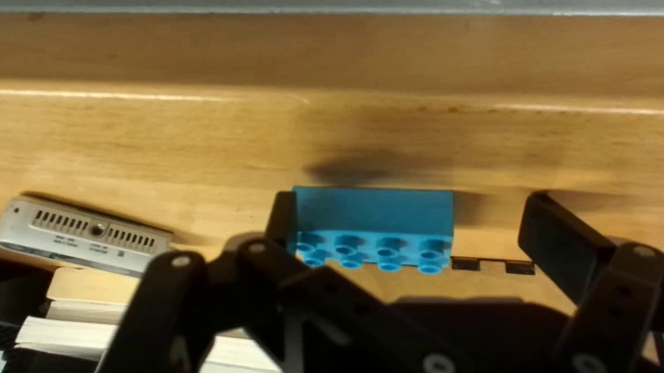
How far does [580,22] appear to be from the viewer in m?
0.129

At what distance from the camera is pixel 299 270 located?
0.329 ft

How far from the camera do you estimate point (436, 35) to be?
0.432ft

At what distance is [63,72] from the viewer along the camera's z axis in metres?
0.138

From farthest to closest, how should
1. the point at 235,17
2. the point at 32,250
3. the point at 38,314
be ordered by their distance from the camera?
the point at 38,314 > the point at 32,250 > the point at 235,17

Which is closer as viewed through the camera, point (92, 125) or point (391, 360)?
point (391, 360)

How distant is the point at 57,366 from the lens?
33.0cm

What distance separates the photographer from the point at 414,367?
67 millimetres

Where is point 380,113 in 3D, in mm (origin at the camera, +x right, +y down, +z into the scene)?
(15, -22, 124)

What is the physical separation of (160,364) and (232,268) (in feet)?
0.129

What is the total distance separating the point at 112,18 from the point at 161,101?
0.047m

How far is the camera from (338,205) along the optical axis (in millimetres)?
161

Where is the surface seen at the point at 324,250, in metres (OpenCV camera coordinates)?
(-0.003, 0.026, 0.168)

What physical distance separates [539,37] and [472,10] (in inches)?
0.89

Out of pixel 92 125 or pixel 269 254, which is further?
pixel 92 125

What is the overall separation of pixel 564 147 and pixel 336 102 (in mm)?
73

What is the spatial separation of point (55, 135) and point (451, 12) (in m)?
0.151

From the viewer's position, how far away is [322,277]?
9.3 centimetres

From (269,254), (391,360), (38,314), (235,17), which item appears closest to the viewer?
(391,360)

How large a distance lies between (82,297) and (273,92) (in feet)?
0.946

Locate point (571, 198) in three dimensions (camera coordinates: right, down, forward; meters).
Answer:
(0.091, 0.005, 0.155)

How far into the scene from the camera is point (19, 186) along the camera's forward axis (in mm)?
202

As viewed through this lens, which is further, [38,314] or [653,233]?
[38,314]
